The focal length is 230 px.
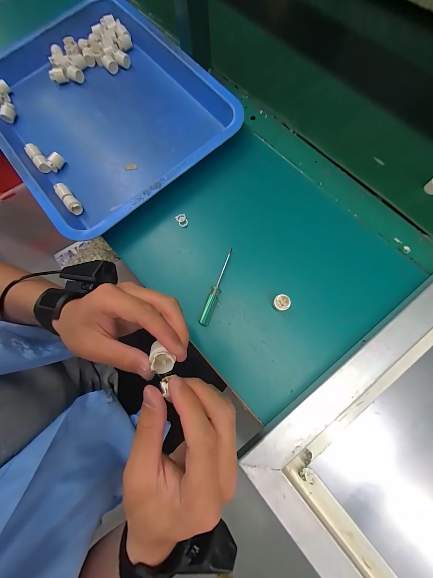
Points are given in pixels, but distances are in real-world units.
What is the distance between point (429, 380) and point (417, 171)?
32.6 cm

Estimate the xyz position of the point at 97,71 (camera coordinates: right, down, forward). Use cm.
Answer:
(-23.2, -42.4, 44.8)

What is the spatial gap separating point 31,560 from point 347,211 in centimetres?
54.5

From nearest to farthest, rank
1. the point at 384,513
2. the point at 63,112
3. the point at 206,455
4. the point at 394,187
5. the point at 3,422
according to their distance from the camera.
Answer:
the point at 206,455 < the point at 3,422 < the point at 384,513 < the point at 394,187 < the point at 63,112

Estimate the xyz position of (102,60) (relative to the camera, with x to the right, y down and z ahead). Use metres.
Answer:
(-0.215, -0.431, 0.434)

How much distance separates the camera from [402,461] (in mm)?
275

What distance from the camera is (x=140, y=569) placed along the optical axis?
0.571ft

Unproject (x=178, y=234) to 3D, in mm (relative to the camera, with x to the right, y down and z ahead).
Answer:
(-70, -100, 424)

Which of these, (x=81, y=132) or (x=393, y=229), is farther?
(x=81, y=132)

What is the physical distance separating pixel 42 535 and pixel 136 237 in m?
0.381

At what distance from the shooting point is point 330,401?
272mm

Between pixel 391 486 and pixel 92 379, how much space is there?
43.1 centimetres

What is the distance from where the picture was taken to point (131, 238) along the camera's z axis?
40.2cm

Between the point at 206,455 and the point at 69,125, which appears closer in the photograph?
the point at 206,455

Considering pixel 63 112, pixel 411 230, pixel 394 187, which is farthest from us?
pixel 63 112

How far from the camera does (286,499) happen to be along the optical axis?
25.5 centimetres

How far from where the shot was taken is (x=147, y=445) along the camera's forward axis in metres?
0.159

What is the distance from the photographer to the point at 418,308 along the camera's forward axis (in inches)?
11.35

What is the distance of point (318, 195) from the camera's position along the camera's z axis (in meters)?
0.365

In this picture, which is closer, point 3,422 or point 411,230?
point 3,422

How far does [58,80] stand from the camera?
439mm

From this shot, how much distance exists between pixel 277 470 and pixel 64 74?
2.390 feet

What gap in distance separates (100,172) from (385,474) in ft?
2.507
